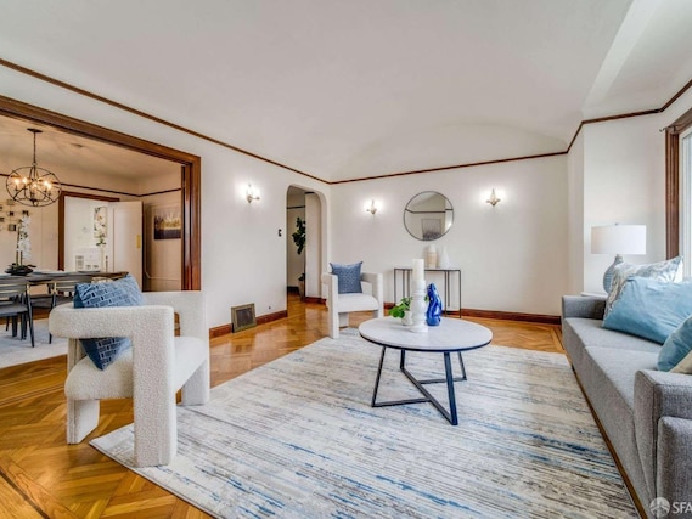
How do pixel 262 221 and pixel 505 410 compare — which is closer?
pixel 505 410

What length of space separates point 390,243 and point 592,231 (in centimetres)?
289

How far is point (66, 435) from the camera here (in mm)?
1768

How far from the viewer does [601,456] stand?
1.56 metres

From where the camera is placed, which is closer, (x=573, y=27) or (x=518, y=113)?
(x=573, y=27)

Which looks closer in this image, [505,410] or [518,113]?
[505,410]

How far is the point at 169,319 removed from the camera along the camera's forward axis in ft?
4.86

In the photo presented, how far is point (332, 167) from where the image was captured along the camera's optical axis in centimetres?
584

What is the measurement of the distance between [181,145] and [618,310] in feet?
13.7

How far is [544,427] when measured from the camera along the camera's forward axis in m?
1.83

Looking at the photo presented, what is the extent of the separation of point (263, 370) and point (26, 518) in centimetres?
160

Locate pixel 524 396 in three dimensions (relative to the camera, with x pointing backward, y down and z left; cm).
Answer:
(-221, 93, -121)

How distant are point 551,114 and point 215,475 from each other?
15.3 feet

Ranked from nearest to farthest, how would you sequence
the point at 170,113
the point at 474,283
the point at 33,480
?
the point at 33,480, the point at 170,113, the point at 474,283

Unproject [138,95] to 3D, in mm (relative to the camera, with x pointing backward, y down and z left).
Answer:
(-3034, -1542, 1955)

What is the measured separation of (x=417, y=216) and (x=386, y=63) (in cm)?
266

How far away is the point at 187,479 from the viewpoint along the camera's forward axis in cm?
142

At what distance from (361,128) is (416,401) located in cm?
386

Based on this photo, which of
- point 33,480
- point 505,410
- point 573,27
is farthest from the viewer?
point 573,27

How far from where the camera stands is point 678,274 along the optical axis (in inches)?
86.4

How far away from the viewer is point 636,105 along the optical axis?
10.9 ft

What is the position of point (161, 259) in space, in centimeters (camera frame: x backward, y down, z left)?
(-603, 0, 345)

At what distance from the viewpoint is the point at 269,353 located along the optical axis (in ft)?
10.6
